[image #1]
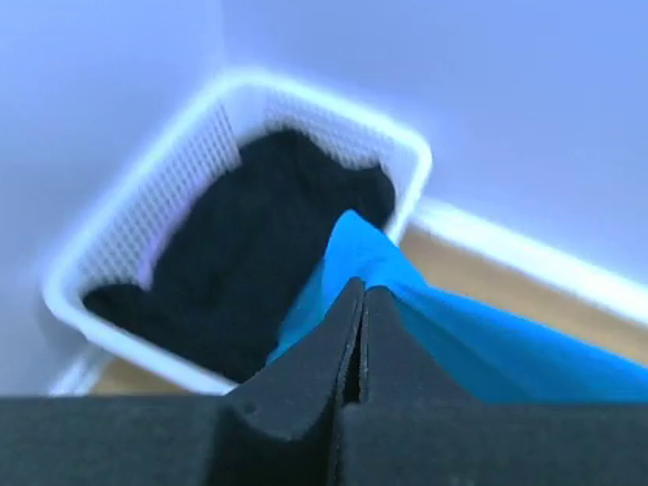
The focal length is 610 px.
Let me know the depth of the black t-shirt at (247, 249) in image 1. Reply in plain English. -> The black t-shirt at (247, 249) in image 1 sits about 64.5 cm away.
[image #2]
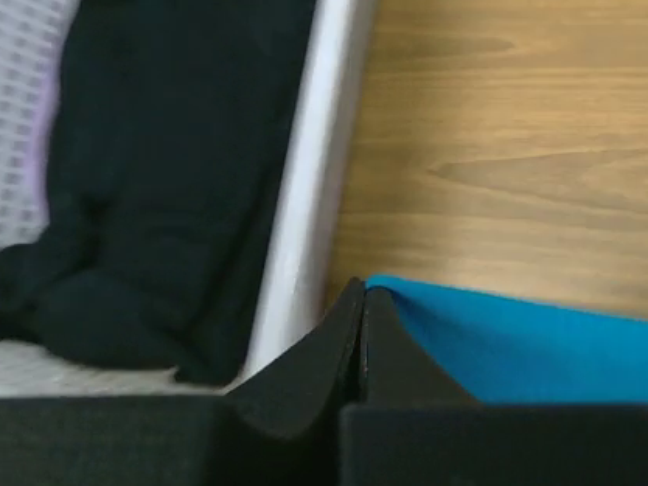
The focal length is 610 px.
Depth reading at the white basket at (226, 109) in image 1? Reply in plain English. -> Estimated at 70.5 cm.
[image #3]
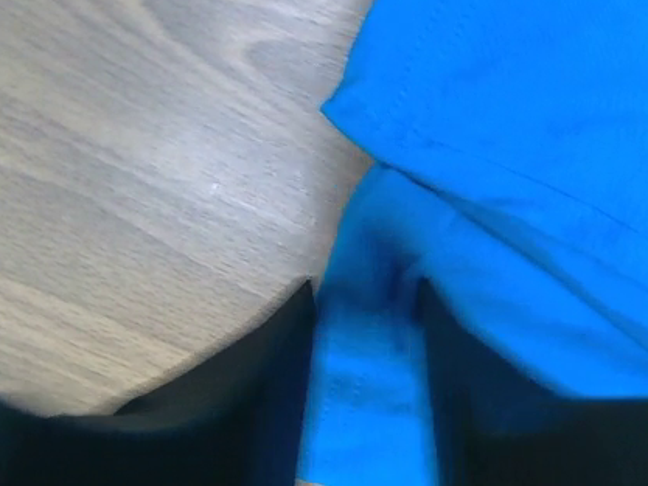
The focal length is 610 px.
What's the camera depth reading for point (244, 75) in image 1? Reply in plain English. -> 71.0 cm.
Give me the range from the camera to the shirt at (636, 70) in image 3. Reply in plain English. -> Depth: 13.1 cm.
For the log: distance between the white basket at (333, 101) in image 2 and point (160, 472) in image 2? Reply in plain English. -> I get 21.9 cm.
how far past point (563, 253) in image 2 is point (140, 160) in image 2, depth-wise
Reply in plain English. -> Something like 5.1 cm.
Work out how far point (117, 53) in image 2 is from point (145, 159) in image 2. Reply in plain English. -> I get 7.4 cm.
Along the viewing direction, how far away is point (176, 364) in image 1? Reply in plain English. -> Depth: 52.7 cm.
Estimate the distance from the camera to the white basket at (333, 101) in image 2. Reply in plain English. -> The camera is 24.0 cm from the white basket at (333, 101) in image 2.
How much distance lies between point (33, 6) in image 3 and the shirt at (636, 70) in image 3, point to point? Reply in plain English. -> approx 14.6 cm
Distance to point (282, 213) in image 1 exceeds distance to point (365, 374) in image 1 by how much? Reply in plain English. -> Looks like 58.9 cm.
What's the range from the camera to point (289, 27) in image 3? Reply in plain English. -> Estimated at 14.6 cm.
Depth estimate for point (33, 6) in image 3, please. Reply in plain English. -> Close to 15.4 cm.
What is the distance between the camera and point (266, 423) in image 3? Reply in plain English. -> Estimated at 8.2 cm.
